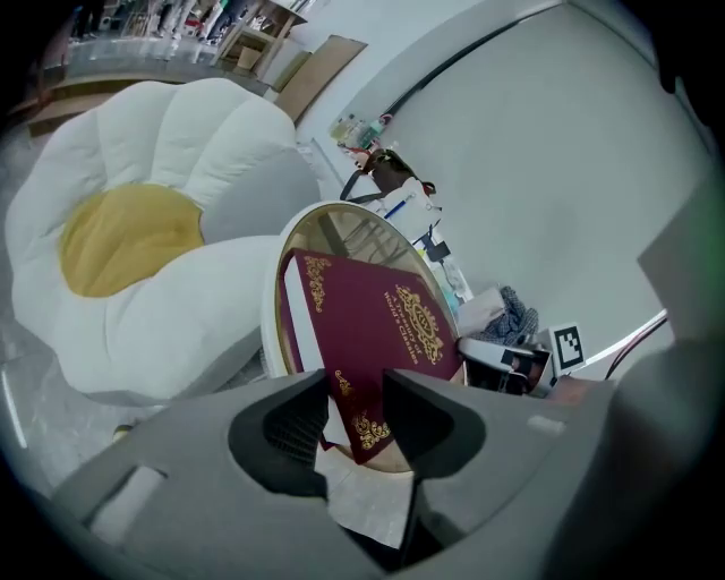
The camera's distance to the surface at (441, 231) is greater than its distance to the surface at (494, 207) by 18.2 cm.
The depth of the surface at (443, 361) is 18.3 cm.
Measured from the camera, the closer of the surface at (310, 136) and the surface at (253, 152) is the surface at (253, 152).
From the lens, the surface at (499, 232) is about 64.2 cm away.
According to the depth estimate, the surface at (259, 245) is 32.4 cm from the camera.
